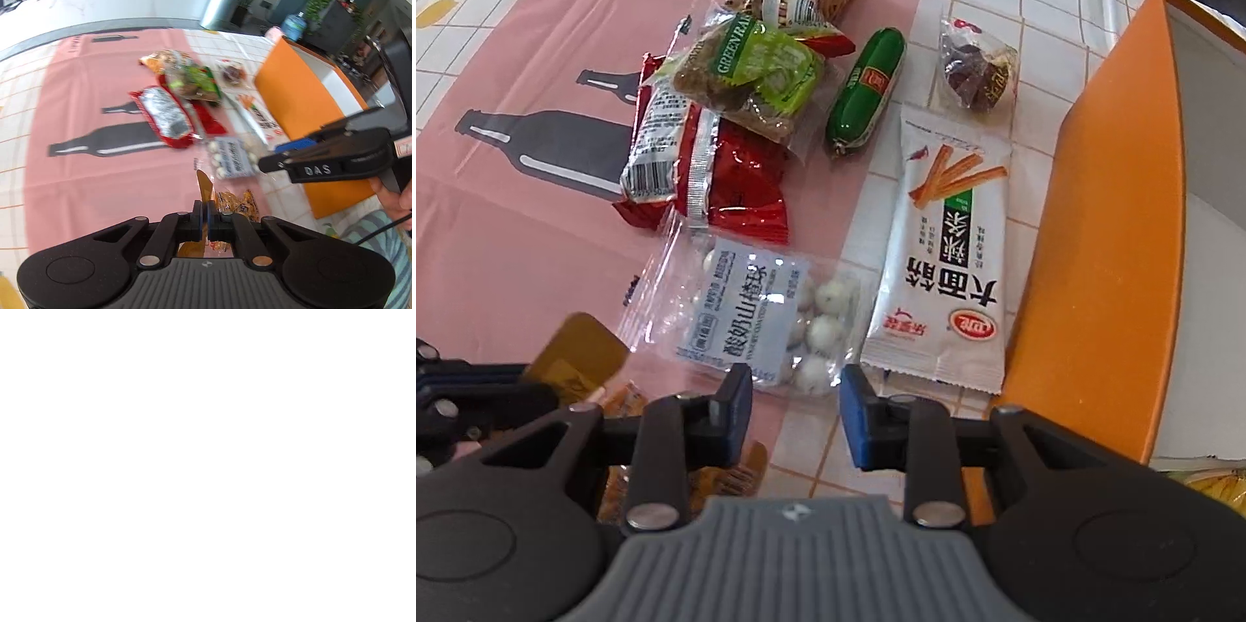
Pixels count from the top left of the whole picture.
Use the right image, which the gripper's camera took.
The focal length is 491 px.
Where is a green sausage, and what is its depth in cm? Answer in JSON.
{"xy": [867, 92], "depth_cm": 23.7}
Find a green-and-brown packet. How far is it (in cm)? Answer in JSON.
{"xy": [756, 76], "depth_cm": 20.4}
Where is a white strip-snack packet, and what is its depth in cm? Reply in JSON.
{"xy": [948, 264], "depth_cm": 22.1}
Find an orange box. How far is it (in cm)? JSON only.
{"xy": [1104, 212], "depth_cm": 15.8}
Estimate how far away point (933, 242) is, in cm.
22.4
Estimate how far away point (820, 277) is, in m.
0.22
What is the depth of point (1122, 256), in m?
0.13
